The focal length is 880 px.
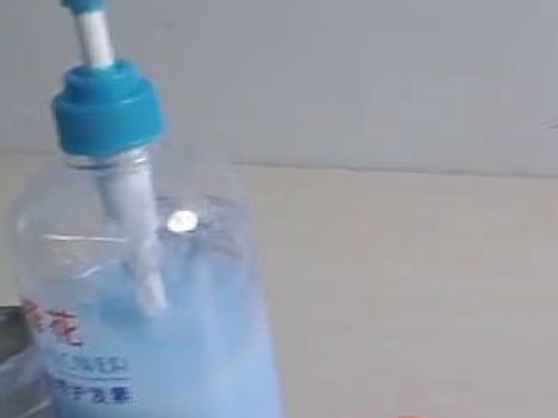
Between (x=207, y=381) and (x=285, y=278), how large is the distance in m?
0.282

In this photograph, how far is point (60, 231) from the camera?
31.7cm

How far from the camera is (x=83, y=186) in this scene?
32.0 cm

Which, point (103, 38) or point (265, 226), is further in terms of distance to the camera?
point (265, 226)

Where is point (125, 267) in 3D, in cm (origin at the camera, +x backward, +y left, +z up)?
(-31.4, 5.3, -2.0)

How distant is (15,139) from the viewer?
88.9 centimetres

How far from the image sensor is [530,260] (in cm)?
58.4

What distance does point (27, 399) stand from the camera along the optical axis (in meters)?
0.527

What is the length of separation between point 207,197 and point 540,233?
348 millimetres

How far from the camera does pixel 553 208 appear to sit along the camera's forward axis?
25.37 inches

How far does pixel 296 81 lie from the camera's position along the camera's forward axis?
747 mm

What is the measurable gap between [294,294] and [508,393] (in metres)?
0.174

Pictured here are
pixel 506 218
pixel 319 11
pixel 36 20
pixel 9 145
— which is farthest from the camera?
pixel 9 145

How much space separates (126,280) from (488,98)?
1.446 ft

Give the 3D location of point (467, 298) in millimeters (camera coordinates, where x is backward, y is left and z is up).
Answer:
(-553, -119, -57)

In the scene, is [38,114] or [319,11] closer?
[319,11]

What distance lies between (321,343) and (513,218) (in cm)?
19.5

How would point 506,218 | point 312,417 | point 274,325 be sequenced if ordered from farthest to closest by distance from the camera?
point 506,218 → point 274,325 → point 312,417

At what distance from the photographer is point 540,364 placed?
0.481m

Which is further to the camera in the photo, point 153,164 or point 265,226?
point 265,226

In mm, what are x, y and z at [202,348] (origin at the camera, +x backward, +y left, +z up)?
(-326, 28, -51)

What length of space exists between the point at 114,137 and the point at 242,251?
2.77 inches

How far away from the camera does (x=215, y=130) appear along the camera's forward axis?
2.633 feet
